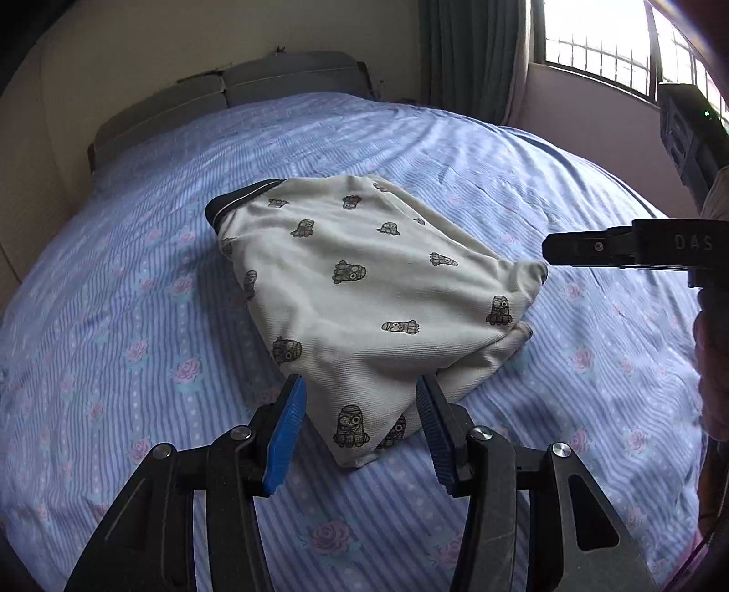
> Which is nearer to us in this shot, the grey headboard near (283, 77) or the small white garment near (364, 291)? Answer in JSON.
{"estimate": "small white garment"}
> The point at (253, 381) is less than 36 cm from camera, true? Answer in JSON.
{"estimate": true}
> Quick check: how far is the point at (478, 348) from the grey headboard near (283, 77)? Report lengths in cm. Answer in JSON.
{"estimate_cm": 185.4}
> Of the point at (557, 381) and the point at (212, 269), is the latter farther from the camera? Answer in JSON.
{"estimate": true}
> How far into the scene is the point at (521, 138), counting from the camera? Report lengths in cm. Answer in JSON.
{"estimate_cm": 63.7}
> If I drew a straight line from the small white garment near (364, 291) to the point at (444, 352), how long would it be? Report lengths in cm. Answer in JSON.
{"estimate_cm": 6.4}
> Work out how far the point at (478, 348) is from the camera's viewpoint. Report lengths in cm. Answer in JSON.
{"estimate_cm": 15.3}
